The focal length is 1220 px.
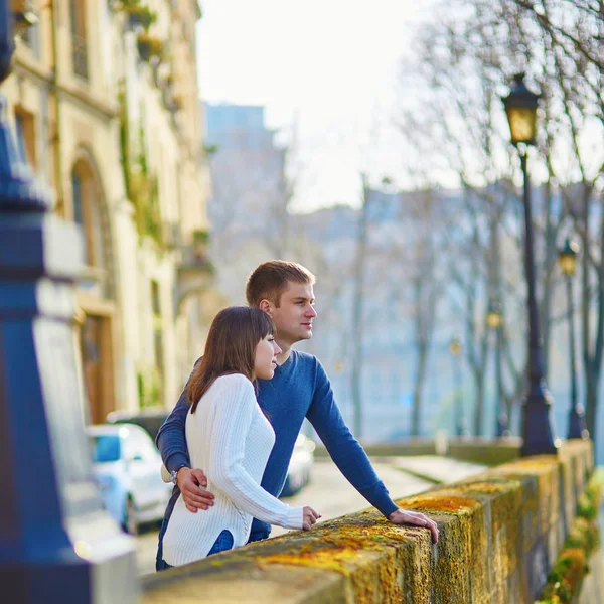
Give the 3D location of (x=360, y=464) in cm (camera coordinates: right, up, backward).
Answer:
(21, -59, -445)

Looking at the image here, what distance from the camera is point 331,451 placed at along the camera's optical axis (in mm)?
4461

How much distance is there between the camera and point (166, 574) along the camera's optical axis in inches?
109

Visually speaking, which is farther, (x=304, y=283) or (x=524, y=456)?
(x=524, y=456)

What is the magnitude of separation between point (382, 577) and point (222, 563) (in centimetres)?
59

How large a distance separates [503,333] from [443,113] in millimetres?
9080

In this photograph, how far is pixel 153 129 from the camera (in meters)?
34.3

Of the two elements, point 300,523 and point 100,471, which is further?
point 100,471

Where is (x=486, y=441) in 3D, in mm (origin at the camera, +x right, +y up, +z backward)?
(6069, -4581, -40188)

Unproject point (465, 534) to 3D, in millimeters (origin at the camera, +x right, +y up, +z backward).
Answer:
(647, -917, -4836)

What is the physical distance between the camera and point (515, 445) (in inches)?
1337

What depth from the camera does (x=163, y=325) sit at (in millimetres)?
34312

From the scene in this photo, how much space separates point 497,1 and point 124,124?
13.1 m

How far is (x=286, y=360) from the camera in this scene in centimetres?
460

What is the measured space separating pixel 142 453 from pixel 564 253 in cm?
1209

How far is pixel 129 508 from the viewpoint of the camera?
15.3 meters

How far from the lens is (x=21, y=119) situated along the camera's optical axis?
22594 mm

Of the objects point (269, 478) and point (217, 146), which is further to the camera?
point (217, 146)

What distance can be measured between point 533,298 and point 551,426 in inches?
68.1

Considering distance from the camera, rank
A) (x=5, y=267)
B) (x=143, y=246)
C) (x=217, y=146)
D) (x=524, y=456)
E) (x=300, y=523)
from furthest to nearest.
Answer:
(x=217, y=146), (x=143, y=246), (x=524, y=456), (x=300, y=523), (x=5, y=267)

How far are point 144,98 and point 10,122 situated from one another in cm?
3092

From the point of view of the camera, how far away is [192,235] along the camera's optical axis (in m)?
37.3

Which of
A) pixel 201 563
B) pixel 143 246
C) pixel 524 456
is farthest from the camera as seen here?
pixel 143 246
